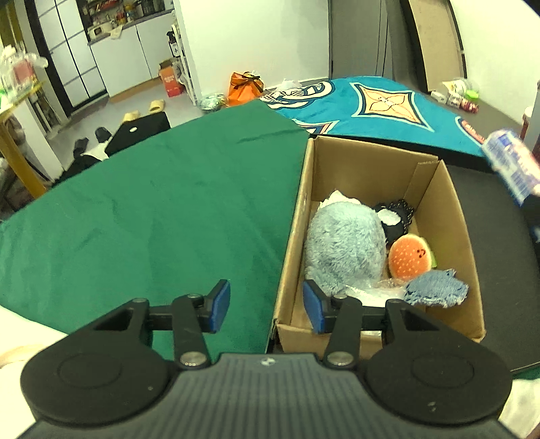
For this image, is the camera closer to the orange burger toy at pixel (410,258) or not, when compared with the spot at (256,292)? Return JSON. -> {"answer": true}
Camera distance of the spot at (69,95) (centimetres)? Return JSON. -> {"answer_cm": 198.9}
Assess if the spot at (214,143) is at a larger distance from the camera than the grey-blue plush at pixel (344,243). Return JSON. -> {"answer": true}
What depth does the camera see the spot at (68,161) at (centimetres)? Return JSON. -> {"answer_cm": 153.2}
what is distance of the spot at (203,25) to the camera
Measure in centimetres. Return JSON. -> {"answer_cm": 100.9}
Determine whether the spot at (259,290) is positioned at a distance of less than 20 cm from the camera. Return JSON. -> {"answer": false}
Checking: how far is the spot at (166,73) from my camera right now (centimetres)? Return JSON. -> {"answer_cm": 161.7}
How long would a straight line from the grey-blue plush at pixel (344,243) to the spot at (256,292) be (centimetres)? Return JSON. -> {"answer_cm": 12.2}
